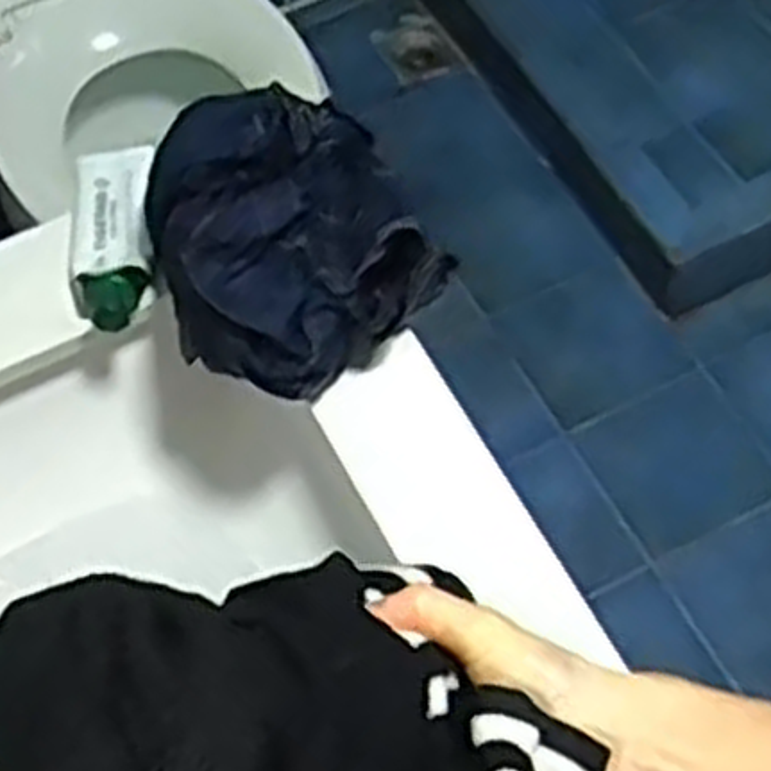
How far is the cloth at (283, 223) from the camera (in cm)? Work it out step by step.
Opposite edges: (187, 106), (363, 367)
Real span ≈ 16.0 cm
Span in pixels = √((363 − 187)² + (367 − 106)²) = 315 px
Focal length ≈ 1310 px
Distance = focal length × real span ÷ span in pixels = 1310 × 16.0 ÷ 315 = 66.5 cm
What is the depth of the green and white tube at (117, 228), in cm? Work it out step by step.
Opposite edges: (112, 150), (110, 333)
Real span ≈ 10.1 cm
Span in pixels = √((112 − 110)² + (333 − 150)²) = 183 px
Distance = focal length × real span ÷ span in pixels = 1310 × 10.1 ÷ 183 = 72.3 cm
